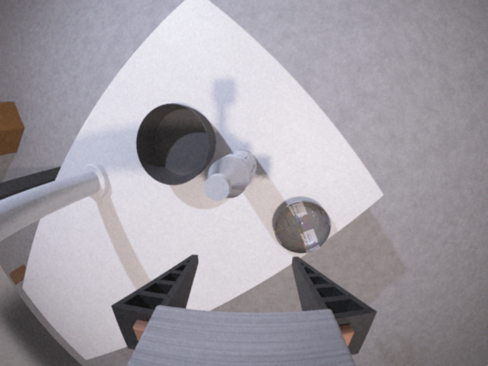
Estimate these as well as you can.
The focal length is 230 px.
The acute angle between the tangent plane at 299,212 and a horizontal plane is 0°.
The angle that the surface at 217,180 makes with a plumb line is 90°.
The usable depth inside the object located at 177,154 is 59 mm.
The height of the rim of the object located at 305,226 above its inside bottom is 25 mm.
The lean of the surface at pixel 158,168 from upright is 6°.
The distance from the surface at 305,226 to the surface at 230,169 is 226 mm.
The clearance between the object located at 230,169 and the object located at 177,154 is 25 mm.
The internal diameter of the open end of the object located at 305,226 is 106 mm.
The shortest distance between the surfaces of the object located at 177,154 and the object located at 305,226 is 157 mm.
